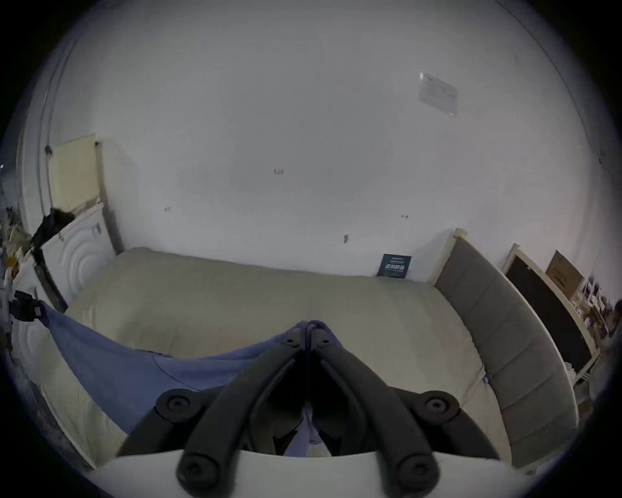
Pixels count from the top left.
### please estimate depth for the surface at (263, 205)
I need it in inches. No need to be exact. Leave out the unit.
32

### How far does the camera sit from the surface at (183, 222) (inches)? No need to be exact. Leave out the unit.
33

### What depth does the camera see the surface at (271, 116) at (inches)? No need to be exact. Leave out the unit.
24

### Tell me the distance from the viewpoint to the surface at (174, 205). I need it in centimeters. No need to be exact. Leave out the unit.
80

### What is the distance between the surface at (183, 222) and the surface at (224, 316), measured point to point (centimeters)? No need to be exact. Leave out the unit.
59

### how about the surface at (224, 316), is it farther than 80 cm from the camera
No

